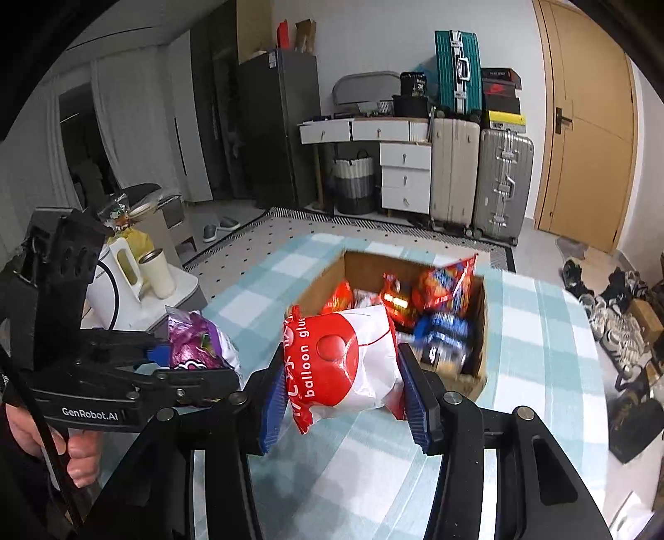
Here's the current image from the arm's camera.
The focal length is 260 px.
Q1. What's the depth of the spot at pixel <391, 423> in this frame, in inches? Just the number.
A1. 9.5

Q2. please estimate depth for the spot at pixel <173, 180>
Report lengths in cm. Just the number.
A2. 242.0

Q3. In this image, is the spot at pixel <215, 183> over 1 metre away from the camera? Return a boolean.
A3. True

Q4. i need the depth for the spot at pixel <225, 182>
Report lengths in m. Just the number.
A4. 2.319

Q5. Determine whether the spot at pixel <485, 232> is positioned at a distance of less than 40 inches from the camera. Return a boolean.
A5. False

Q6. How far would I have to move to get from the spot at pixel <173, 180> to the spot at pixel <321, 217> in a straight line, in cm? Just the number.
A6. 212.1

